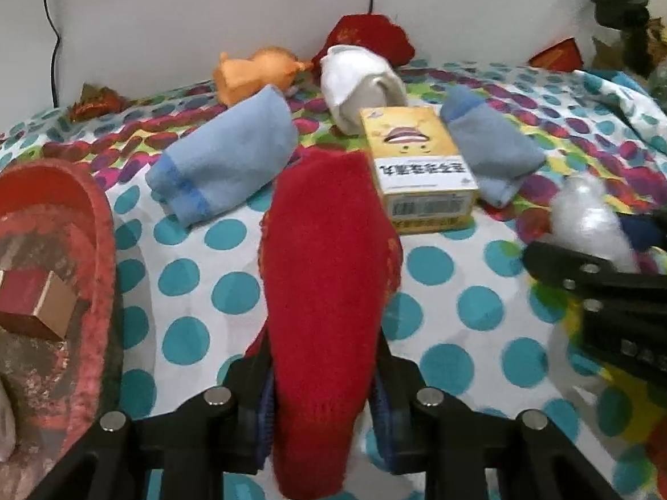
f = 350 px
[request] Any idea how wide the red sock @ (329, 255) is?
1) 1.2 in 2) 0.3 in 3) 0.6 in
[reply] 1) 1.2 in
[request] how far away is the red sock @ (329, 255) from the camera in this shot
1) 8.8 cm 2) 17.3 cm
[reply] 1) 8.8 cm
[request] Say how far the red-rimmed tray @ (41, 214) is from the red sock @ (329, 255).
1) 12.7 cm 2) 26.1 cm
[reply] 2) 26.1 cm
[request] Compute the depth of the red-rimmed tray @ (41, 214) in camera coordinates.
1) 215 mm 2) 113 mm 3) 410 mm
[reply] 1) 215 mm
